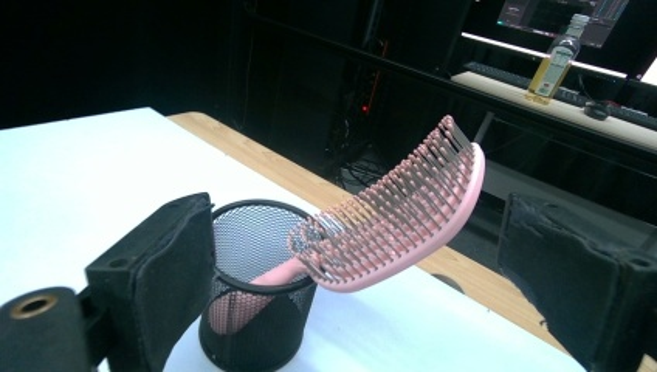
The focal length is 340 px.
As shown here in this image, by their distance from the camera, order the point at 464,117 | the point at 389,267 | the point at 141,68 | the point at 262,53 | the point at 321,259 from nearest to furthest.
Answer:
the point at 389,267
the point at 321,259
the point at 141,68
the point at 262,53
the point at 464,117

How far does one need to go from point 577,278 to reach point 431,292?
12.16 inches

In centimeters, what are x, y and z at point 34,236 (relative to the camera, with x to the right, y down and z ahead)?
(-26.9, 4.6, 30.7)

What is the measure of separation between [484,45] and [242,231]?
143.6 cm

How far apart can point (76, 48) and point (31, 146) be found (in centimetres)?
81.1

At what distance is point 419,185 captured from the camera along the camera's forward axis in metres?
0.173

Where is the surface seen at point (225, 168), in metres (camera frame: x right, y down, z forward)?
(-0.144, -0.025, 0.476)

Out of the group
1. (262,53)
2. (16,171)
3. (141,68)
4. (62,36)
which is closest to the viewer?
(16,171)

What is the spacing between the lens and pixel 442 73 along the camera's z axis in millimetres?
1392

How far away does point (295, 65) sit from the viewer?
1437mm

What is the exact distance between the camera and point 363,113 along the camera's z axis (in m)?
2.067

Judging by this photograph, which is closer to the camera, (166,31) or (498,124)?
(166,31)

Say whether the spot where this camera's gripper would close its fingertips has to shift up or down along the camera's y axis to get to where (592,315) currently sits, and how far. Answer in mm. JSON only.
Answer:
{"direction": "down", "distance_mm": 19}

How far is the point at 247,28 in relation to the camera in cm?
133.2

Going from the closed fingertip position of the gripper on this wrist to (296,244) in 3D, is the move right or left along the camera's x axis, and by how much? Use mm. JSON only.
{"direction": "left", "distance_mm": 28}

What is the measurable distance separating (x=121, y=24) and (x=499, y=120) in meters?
1.464

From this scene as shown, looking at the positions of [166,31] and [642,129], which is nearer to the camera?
[642,129]

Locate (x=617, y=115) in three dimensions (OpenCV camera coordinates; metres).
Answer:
(0.955, -0.232, 1.102)

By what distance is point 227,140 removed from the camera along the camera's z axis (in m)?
0.587

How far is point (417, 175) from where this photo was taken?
0.574 feet

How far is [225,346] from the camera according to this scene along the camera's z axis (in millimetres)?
231

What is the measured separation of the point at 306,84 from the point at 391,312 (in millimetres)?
1301

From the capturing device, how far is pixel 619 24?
3.784 ft

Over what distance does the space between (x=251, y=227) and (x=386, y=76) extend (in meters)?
1.849

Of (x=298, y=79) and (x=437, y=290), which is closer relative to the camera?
(x=437, y=290)

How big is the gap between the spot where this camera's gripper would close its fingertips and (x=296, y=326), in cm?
15.9

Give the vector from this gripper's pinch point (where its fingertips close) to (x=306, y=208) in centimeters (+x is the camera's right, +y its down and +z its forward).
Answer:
(-3.7, 2.2, 32.2)
